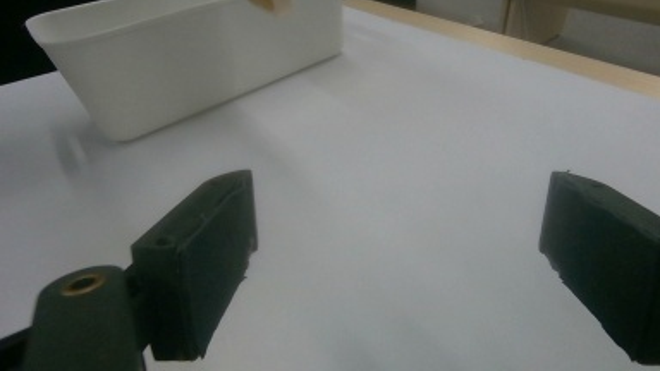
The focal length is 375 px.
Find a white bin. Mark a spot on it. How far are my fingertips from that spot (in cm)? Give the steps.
Where the fingertips would meet: pixel (392, 186), depth ≈ 11.2 cm
White bin: pixel (198, 43), depth ≈ 32.5 cm
Forward = object depth − fingertip depth = 32.5 − 11.2 = 21.3 cm
Right of the fingertips ≈ -15.3 cm
Down from the fingertips ≈ -11.2 cm
Straight-line distance = √(forward² + right² + down²) = √(21.3² + (-15.3)² + (-11.2)²) = 28.5 cm
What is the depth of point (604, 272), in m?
0.08
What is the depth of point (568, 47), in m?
2.03
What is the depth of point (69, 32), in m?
0.34
